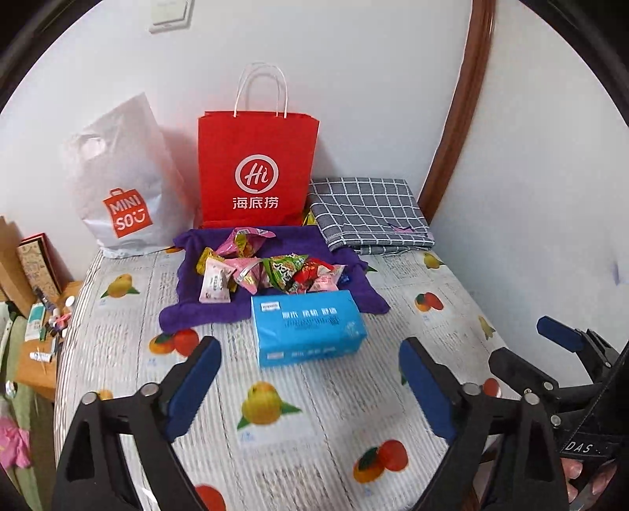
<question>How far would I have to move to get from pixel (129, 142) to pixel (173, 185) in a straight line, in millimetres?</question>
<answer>139 mm.</answer>
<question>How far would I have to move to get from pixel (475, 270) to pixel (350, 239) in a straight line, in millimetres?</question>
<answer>452 mm.</answer>
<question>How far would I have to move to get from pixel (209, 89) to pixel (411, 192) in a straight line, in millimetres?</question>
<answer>629 mm.</answer>
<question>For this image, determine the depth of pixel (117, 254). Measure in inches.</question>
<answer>15.8 in.</answer>
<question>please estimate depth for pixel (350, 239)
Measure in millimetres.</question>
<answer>504 mm.</answer>
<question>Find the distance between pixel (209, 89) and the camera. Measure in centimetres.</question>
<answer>36.7 cm.</answer>
